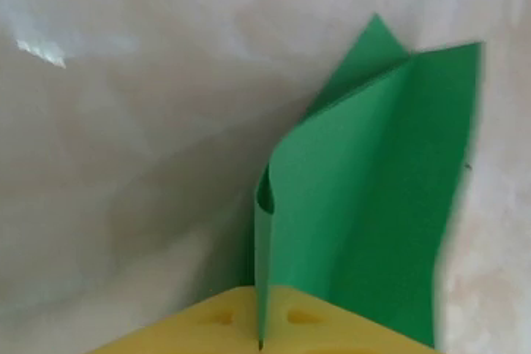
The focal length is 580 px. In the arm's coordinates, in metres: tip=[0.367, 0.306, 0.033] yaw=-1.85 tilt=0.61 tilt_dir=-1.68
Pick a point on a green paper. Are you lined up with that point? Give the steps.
Green paper: pixel (357, 187)
Going straight down, the gripper lands at: (200, 253)
Gap right in the image ≈ 0.040 m
Gap up in the image ≈ 0.001 m
Image right, in the arm's axes = (cos(yaw), sin(yaw)) = (cos(-1.85), sin(-1.85)) = (-0.276, -0.961)
Image up, in the arm's axes = (-sin(yaw), cos(yaw)) = (0.961, -0.276)
Move = gap right × image right + gap up × image up = 0.040 × (-0.276, -0.961) + 0.001 × (0.961, -0.276) = (-0.010, -0.039) m
New position = tip + move = (0.367, 0.306) + (-0.010, -0.039) = (0.357, 0.267) m
Distance to move = √((-0.010)² + (-0.039)²) = 0.040 m
Lined up (within 0.02 m)? 0.040 ≥ 0.02, so no
